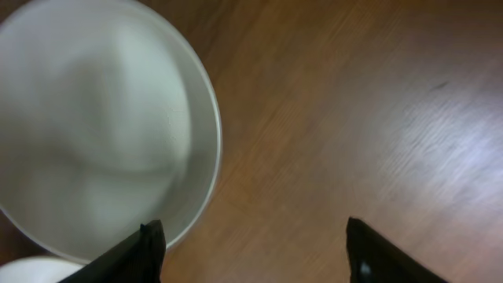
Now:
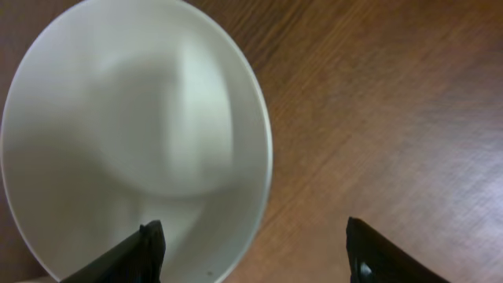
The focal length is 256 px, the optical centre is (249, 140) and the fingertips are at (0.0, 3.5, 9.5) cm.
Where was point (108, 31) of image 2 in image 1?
[55, 32]
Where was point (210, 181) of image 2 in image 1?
[170, 158]
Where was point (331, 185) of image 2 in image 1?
[272, 142]
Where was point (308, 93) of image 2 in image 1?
[247, 72]
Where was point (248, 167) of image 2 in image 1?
[203, 142]
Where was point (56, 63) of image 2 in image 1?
[9, 65]
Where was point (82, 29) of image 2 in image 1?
[30, 33]
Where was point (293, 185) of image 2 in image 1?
[243, 146]
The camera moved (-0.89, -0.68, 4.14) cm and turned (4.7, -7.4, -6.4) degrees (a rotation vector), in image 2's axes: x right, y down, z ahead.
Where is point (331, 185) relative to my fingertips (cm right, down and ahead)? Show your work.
In image 1: (272, 142)
Lens distortion: small
Corrected for the turn = (272, 142) rotated by (-4.7, 7.4, 6.4) degrees = (304, 168)
Parallax in x = 304 - 331 = -27 px
Pixels from centre = 304 - 249 = 55 px
Depth = (focal length * move right - pixels from centre * move ahead) / parallax = (256 * (-0.89) - 55 * 4.14) / (-27) = (-227.84 - 227.7) / (-27) = -455.54 / (-27) = 16.9 cm
Right of the camera = (x - centre x) * depth / focal length = (331 - 249) * 16.9 / 256 = 5.4 cm
Down from the camera = (y - centre y) * depth / focal length = (185 - 140) * 16.9 / 256 = 3.0 cm
Offset = (right, down, depth) - fingertips = (5.4, 3.0, 16.9) - (0.0, 3.5, 9.5) = (5.4, -0.5, 7.4) cm
Between the fingers? no
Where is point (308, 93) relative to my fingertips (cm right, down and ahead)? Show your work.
In image 1: (247, 72)
Lens distortion: small
Corrected for the turn = (247, 72) rotated by (-4.7, 7.4, 6.4) degrees = (286, 96)
Parallax in x = 286 - 308 = -22 px
Pixels from centre = 286 - 249 = 37 px
Depth = (focal length * move right - pixels from centre * move ahead) / parallax = (256 * (-0.89) - 37 * 4.14) / (-22) = (-227.84 - 153.18) / (-22) = -381.02 / (-22) = 17.3 cm
Right of the camera = (x - centre x) * depth / focal length = (308 - 249) * 17.3 / 256 = 4.0 cm
Down from the camera = (y - centre y) * depth / focal length = (93 - 140) * 17.3 / 256 = -3.2 cm
Offset = (right, down, depth) - fingertips = (4.0, -3.2, 17.3) - (0.0, 3.5, 9.5) = (4.0, -6.7, 7.8) cm
Between the fingers? no
